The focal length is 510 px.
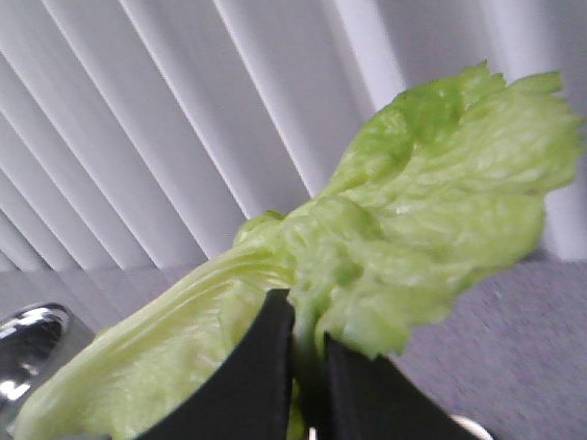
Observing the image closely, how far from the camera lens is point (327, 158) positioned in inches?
24.05

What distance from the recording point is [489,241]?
100 millimetres

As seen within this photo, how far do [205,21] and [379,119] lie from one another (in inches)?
20.13

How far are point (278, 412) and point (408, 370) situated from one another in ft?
1.473

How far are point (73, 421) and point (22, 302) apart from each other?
107.3 centimetres

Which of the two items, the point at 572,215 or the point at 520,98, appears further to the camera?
the point at 572,215

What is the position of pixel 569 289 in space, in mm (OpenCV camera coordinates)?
(260, 66, 487)

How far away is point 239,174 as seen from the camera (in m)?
0.694

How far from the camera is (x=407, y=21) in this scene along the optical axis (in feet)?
1.513

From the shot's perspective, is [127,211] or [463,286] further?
[127,211]

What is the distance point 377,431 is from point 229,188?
662 mm

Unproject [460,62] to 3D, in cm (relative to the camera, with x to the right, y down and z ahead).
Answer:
(15.7, -14.8, 47.9)

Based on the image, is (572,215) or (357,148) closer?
(357,148)

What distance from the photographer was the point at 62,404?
0.136m

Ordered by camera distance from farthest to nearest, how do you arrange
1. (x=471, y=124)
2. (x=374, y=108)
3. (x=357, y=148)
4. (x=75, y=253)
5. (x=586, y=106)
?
(x=75, y=253) > (x=374, y=108) > (x=586, y=106) > (x=357, y=148) > (x=471, y=124)

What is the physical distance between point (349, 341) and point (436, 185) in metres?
0.044

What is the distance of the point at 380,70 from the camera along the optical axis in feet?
1.627

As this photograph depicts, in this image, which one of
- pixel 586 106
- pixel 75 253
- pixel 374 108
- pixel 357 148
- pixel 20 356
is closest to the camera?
pixel 357 148

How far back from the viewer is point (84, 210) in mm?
941

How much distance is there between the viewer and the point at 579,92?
17.08 inches

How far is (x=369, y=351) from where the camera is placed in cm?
8.8

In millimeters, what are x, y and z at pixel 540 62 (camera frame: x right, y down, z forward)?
(204, -130, 420)

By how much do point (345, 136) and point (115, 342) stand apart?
48.5 cm
